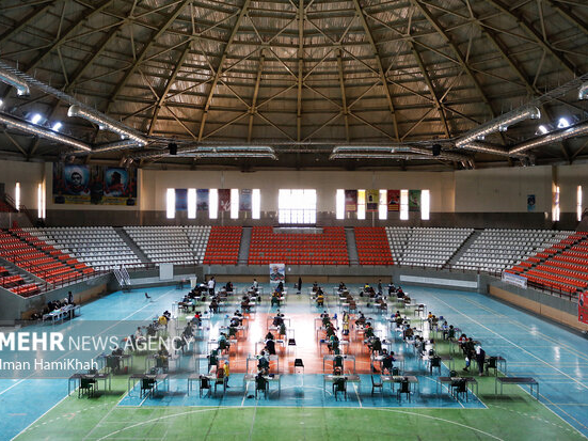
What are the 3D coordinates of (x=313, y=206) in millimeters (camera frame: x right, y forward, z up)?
(2239, 52284, 1613)

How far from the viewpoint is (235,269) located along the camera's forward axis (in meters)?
44.2

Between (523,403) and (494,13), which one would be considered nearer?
(523,403)

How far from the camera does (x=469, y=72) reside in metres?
33.8

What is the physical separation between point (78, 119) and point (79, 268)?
1343 centimetres

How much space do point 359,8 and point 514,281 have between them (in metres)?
22.9

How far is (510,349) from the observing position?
2142 centimetres

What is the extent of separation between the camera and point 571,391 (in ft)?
53.1

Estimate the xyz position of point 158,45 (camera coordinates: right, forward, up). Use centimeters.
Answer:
(-1014, 3365, 1310)

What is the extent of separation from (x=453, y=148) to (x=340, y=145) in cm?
1334

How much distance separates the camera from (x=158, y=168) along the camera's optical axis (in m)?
51.6

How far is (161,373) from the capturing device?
57.1ft

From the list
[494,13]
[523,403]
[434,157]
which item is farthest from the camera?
[434,157]

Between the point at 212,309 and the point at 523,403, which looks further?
the point at 212,309

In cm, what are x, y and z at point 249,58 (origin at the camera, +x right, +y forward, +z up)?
(-370, 3718, 1342)

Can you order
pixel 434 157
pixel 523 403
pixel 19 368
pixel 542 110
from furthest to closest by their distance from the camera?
pixel 434 157
pixel 542 110
pixel 19 368
pixel 523 403

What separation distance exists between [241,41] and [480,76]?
19.1 meters

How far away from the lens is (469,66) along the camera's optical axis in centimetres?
3380

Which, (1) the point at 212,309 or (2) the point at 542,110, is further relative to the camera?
(2) the point at 542,110

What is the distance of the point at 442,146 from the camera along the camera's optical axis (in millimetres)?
43078

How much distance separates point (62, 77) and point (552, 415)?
35798 millimetres

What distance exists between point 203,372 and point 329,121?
1139 inches

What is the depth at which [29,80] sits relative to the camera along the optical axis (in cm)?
2275
